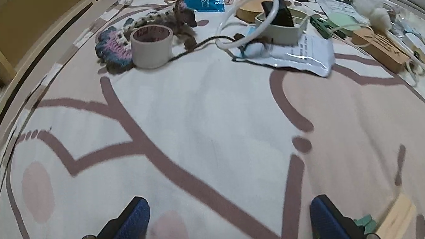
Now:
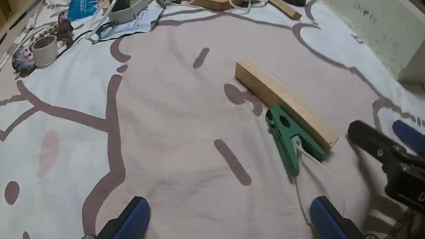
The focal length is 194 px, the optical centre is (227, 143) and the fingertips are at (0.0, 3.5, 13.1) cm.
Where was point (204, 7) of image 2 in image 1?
[376, 58]
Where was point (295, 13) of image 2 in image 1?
out of view
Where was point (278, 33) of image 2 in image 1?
out of view
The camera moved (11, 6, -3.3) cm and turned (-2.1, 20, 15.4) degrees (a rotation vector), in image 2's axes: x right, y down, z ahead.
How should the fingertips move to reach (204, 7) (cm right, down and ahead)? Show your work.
Same point in image 1: (376, 58)
Lens distortion: too large to triangulate
Depth: about 23.2 cm
Right of the camera: about -3.4 cm
Down from the camera: about -20.0 cm
From the fingertips = (right, down, depth) - fingertips = (-3.4, -20.0, 23.2) - (0.0, 3.5, 13.1) = (-3.4, -23.5, 10.1) cm
Would closing now pinch that exact spot? no
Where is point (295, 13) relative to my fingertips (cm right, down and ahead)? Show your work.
Same point in image 1: out of view, so can't triangulate
Depth: about 22.3 cm
Right of the camera: about 9.8 cm
Down from the camera: about -18.9 cm
From the fingertips = (right, down, depth) - fingertips = (9.8, -18.9, 22.3) - (0.0, 3.5, 13.1) = (9.8, -22.4, 9.2) cm
Would closing now pinch that exact spot? no
